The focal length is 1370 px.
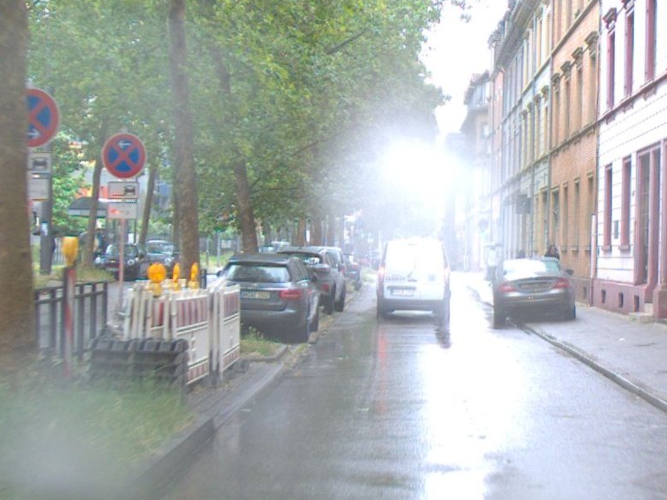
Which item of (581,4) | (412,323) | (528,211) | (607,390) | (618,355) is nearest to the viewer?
(607,390)

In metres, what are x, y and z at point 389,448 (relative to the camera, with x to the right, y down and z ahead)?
(0.45, 1.53, 11.06)

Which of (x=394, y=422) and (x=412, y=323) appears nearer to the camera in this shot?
(x=394, y=422)

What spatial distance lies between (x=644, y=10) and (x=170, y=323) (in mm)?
18159

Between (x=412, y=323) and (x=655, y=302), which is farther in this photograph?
(x=412, y=323)

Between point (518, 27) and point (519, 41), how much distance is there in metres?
2.78

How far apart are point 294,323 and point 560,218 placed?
2327 cm

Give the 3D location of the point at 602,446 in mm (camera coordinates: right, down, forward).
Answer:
(2184, 1515, 11009)

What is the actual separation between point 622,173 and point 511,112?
1363 inches

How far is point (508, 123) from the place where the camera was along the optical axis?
70120 mm

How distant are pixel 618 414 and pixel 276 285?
1108 cm

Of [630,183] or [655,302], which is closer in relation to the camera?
[655,302]

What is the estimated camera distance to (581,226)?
40.1 metres

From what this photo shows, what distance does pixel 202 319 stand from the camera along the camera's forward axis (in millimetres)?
16069

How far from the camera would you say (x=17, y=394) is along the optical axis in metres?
11.0

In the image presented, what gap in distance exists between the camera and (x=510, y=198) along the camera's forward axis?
66.3 metres

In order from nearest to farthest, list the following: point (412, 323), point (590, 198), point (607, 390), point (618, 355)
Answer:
1. point (607, 390)
2. point (618, 355)
3. point (412, 323)
4. point (590, 198)

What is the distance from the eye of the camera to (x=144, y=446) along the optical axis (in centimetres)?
977

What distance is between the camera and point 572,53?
41334mm

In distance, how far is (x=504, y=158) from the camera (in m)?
71.6

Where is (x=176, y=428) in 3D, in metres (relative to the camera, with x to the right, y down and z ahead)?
(-1.25, 1.36, 11.10)

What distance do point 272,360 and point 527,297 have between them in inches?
449

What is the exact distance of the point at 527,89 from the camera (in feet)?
191
